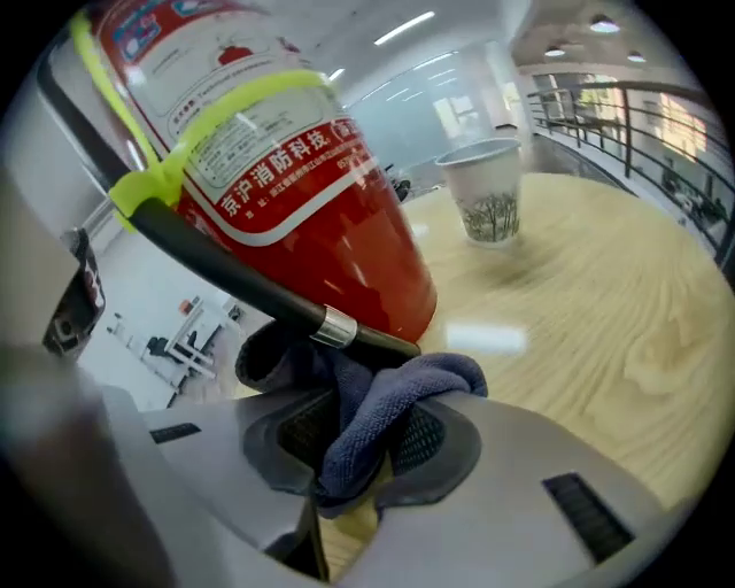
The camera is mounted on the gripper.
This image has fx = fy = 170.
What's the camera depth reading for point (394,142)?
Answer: Looks like 3.8m.
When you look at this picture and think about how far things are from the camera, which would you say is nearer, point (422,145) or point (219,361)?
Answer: Point (219,361) is in front.
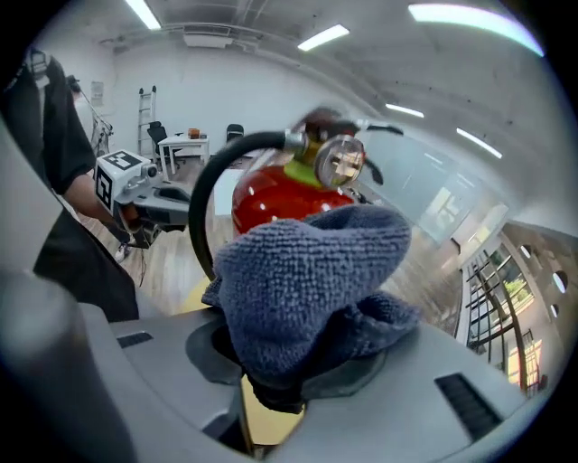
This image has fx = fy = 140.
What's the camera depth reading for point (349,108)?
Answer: Looks like 3.4m.
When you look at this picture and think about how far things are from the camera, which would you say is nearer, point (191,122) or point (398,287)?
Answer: Point (398,287) is in front.
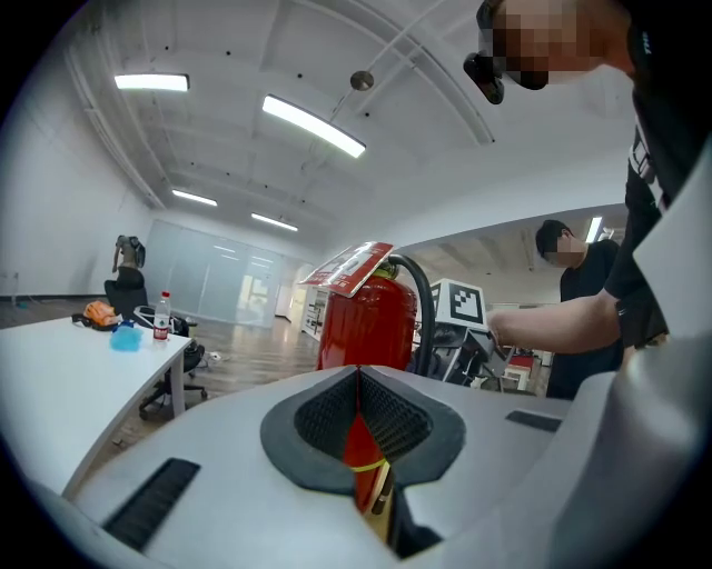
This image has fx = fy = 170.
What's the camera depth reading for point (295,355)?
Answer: Looks like 3.0m.
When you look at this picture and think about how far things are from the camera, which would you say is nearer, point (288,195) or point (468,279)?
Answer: Point (288,195) is in front.
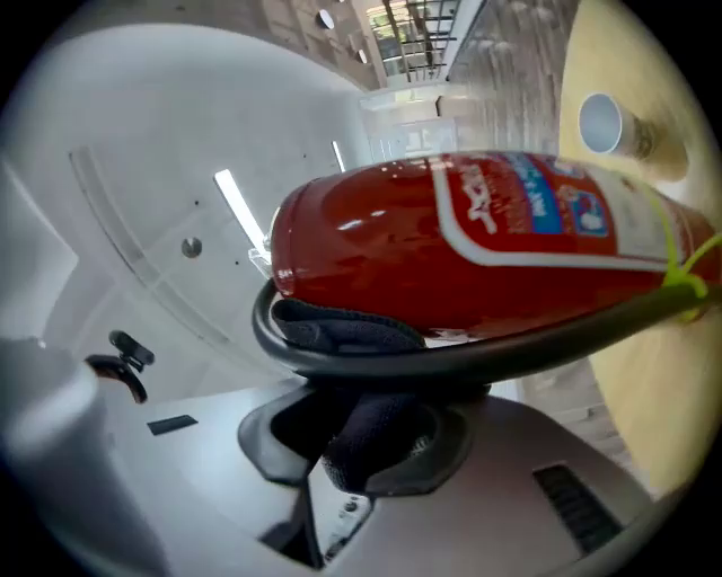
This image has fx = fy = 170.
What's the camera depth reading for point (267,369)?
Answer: Looks like 2.6m.
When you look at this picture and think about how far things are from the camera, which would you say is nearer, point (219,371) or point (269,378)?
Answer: Point (219,371) is in front.
